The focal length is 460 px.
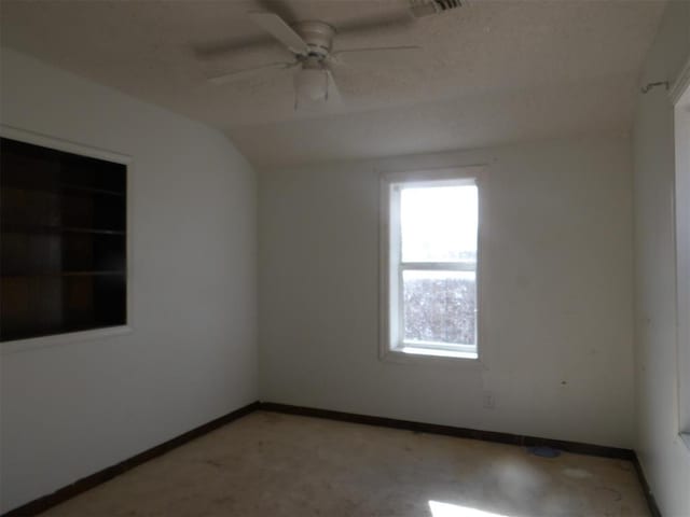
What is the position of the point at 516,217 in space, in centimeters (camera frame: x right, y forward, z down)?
(130, 349, -31)

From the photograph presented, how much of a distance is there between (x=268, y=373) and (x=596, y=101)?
344cm

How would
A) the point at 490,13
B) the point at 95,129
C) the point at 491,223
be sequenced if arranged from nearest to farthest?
the point at 490,13 → the point at 95,129 → the point at 491,223

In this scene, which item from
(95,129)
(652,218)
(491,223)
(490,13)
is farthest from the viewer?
(491,223)

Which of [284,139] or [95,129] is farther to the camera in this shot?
[284,139]

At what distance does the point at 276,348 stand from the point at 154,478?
5.25 ft

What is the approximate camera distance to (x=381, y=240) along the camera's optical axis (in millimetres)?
3924

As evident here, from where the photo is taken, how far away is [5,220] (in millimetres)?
2582

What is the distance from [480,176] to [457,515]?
2361mm

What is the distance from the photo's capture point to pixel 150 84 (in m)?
2.90

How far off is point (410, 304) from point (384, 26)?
239 cm

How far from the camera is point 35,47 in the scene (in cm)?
242

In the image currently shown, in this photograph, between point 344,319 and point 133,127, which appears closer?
point 133,127

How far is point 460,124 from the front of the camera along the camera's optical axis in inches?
133

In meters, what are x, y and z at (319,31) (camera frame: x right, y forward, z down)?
(-0.12, 2.15, -1.06)

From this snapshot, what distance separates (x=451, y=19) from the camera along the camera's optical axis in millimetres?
2104

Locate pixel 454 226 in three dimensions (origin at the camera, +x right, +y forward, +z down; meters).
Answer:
(0.91, 3.82, -0.26)

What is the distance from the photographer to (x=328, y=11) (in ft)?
6.69

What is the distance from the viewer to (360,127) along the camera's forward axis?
142 inches

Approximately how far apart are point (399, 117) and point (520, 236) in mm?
1271

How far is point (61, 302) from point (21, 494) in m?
1.10

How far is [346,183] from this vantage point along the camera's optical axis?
13.3 feet

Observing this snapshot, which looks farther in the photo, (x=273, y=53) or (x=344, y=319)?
(x=344, y=319)
